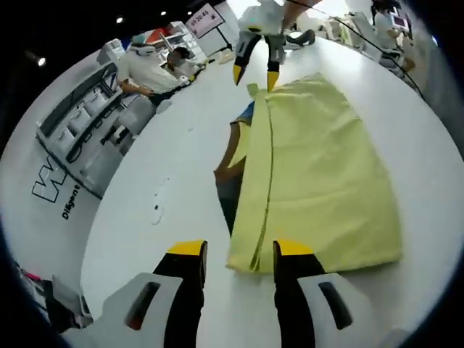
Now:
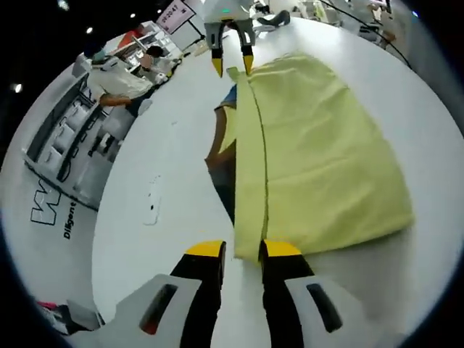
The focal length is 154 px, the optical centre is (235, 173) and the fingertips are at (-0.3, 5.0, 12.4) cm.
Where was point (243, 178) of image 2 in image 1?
[247, 195]
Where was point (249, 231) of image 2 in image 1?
[245, 243]
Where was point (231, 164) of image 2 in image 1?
[239, 179]
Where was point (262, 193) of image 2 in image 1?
[263, 212]
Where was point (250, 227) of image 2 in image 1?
[247, 239]
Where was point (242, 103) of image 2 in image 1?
[257, 121]
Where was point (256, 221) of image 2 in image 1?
[252, 237]
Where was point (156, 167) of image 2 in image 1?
[167, 169]
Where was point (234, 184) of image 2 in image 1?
[238, 199]
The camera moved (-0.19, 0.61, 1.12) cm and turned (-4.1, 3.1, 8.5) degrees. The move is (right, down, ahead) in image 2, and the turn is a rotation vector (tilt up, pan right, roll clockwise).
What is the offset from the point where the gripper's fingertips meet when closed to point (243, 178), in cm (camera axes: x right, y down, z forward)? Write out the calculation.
In image 1: (247, 195)
Lens distortion: small
With the camera's turn undone = (247, 195) rotated by (4.1, -3.1, -8.5) degrees = (241, 182)
Shift in y = 182 - 178 = 4 px, too small to triangulate
Estimated depth ≈ 16.4 cm
Right of the camera = (x - centre x) · depth / focal length = (243 - 235) · 16.4 / 154 = 0.9 cm
Down from the camera = (y - centre y) · depth / focal length = (178 - 173) · 16.4 / 154 = 0.5 cm
From the fingertips = (right, down, depth) - fingertips = (0.9, 0.5, 16.4) - (-0.3, 5.0, 12.4) = (1.2, -4.5, 4.0) cm
Between the fingers? no
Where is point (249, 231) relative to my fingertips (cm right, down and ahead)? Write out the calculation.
In image 1: (245, 243)
Lens distortion: small
With the camera's turn undone = (245, 243) rotated by (4.1, -3.1, -8.5) degrees = (246, 228)
Shift in x = 246 - 249 = -3 px, too small to triangulate
Estimated depth ≈ 12.8 cm
Right of the camera ≈ 1.2 cm
Down from the camera ≈ 5.0 cm
From the fingertips = (right, down, depth) - fingertips = (1.2, 5.0, 12.8) - (-0.3, 5.0, 12.4) = (1.5, 0.0, 0.4) cm
Between the fingers? yes
